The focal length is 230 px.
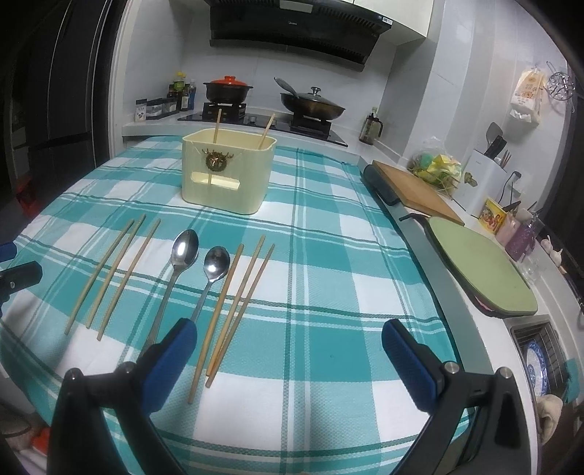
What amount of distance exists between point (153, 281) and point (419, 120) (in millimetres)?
1077

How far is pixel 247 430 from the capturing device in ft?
0.492

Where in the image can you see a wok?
(312, 102)

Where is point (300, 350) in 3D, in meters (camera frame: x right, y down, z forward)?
(0.013, 0.107, 0.229)

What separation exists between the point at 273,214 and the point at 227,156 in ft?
0.469

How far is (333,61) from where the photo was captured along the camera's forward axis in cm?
92.6

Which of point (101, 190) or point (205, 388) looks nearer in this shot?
point (205, 388)

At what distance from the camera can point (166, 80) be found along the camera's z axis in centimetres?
82.6

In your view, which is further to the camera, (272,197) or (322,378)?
(272,197)

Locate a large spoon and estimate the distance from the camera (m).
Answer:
[184, 249], 0.284 m

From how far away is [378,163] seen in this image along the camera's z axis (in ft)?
2.155

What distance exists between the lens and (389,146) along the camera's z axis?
0.972m

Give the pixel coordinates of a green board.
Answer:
(482, 267)

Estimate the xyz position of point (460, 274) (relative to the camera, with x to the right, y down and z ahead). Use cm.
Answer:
(27.7, 3.4, 28.1)

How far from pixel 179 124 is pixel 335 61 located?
0.943m

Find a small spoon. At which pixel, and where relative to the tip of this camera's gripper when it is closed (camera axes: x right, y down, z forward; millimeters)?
(216,261), offset (-93, -25, 149)

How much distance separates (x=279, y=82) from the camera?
0.638 m

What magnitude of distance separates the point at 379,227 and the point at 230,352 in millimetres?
418

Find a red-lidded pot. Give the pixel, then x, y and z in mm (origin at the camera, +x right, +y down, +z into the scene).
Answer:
[227,90], at (-280, -749, 809)

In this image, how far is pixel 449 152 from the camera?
2.436 feet

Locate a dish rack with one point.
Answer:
(540, 358)

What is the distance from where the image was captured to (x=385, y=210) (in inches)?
22.45
